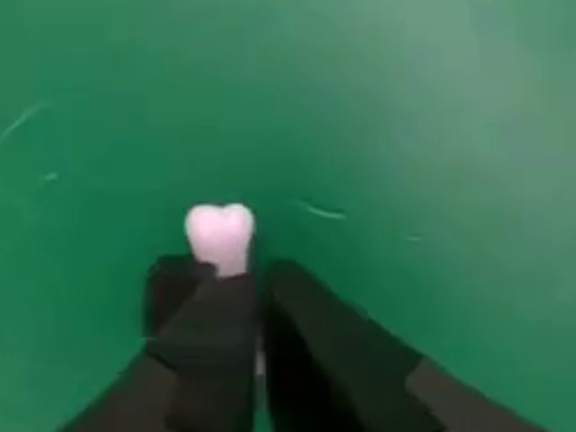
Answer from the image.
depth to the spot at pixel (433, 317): 4.5 in
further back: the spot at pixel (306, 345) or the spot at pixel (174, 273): the spot at pixel (174, 273)
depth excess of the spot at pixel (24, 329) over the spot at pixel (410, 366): 1.4 in
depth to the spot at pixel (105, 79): 4.4 in
